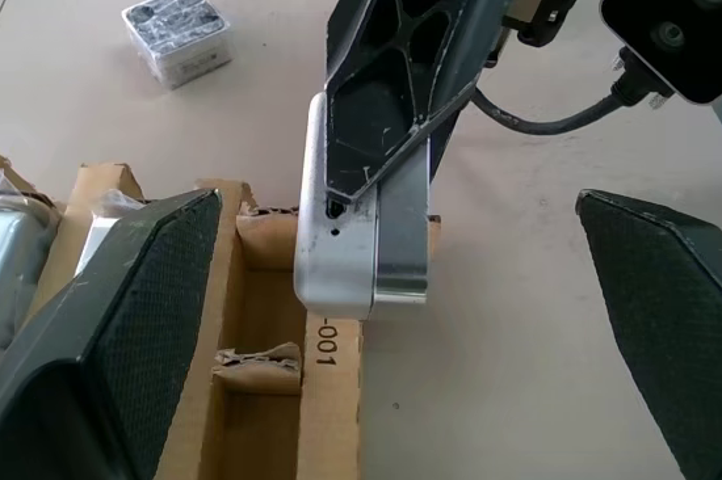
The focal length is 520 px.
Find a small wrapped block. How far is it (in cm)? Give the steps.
Pixel: (176, 33)
Opposite edges: (140, 53), (221, 14)
Apparent size = √((221 − 140)² + (53 − 14)²) = 90 px
Physical size ≈ 4.3 cm
Distance from the camera = focal length × physical size ÷ apparent size = 520 × 4.3 ÷ 90 = 24.8 cm
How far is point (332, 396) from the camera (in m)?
0.15
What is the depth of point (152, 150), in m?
0.23
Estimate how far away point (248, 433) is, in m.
0.17
